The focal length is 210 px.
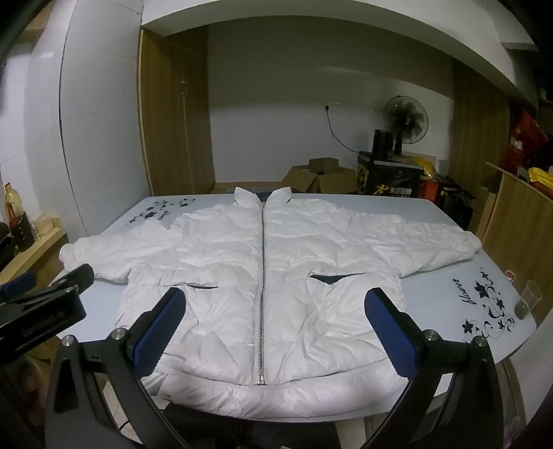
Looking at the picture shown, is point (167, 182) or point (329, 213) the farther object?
point (167, 182)

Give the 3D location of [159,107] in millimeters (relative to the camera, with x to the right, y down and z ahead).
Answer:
(-695, -715, 981)

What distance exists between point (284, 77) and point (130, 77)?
1307mm

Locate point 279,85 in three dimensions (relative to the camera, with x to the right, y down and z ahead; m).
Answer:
(0.043, -1.252, 1.568)

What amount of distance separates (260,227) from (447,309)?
51.8cm

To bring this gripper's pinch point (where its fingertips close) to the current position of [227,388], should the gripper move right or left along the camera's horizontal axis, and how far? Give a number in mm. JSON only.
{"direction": "left", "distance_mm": 61}

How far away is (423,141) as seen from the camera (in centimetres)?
163.9

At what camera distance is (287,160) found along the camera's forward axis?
190.7 cm

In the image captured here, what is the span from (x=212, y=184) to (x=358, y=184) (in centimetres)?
137.6

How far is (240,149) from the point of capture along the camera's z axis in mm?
1888

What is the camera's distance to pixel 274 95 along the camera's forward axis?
1.621m

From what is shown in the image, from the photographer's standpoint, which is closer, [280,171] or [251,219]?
[251,219]

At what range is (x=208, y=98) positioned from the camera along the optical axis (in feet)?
5.416

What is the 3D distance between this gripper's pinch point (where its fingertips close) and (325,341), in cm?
20.8

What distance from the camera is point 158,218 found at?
72.8 cm

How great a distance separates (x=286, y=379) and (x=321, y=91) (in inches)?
77.79

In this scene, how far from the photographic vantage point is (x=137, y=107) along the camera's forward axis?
0.800 m

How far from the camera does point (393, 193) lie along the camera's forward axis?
1.542 m

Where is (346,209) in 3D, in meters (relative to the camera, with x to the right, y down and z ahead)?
(0.223, -0.052, 0.635)

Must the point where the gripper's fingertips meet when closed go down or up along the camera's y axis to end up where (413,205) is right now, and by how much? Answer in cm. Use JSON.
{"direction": "up", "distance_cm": 12.4}

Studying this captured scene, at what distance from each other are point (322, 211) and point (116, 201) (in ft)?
2.938

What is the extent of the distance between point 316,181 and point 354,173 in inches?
15.24

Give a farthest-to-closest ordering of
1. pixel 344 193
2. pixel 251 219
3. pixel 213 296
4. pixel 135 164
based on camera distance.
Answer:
pixel 344 193
pixel 135 164
pixel 251 219
pixel 213 296

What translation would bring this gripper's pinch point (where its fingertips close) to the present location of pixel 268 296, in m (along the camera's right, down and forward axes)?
(-0.013, 0.086, 0.229)

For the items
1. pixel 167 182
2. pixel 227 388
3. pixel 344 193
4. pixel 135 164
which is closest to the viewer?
pixel 227 388

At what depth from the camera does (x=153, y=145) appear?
1.003m

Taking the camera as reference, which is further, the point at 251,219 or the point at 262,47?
the point at 262,47
